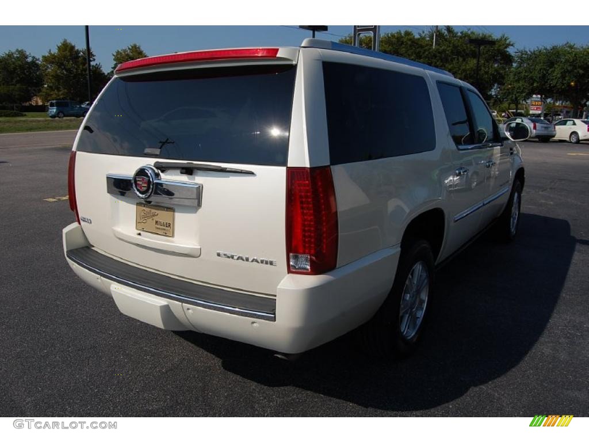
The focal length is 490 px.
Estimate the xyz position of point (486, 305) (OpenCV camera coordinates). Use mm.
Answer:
(1632, 715, 4188)

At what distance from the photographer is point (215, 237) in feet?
8.22

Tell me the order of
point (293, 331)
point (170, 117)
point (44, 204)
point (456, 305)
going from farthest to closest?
1. point (44, 204)
2. point (456, 305)
3. point (170, 117)
4. point (293, 331)

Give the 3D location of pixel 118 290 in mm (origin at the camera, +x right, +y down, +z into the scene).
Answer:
(-985, 389, 2768)

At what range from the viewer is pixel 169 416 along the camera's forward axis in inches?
104

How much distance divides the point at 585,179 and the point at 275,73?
12.4m

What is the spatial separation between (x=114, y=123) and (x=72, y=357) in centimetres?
153

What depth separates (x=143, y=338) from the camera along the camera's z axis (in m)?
3.51

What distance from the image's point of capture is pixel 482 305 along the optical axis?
4184 mm

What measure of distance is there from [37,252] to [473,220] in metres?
4.53

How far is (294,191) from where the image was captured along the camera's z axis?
7.49 ft

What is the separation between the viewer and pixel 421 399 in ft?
9.21

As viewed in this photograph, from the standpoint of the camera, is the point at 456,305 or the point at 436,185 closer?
the point at 436,185

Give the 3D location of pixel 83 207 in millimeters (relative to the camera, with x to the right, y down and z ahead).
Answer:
(-1365, -87, 3195)

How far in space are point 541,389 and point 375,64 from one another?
2168 millimetres

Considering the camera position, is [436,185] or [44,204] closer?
[436,185]

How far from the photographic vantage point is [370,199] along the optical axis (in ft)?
8.49

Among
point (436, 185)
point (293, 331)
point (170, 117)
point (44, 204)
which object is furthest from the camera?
point (44, 204)

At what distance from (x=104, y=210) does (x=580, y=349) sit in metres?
3.32

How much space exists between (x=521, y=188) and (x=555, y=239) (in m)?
0.79

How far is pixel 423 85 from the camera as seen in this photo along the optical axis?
356 centimetres

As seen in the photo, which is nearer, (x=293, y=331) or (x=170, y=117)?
(x=293, y=331)

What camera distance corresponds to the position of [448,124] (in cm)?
384
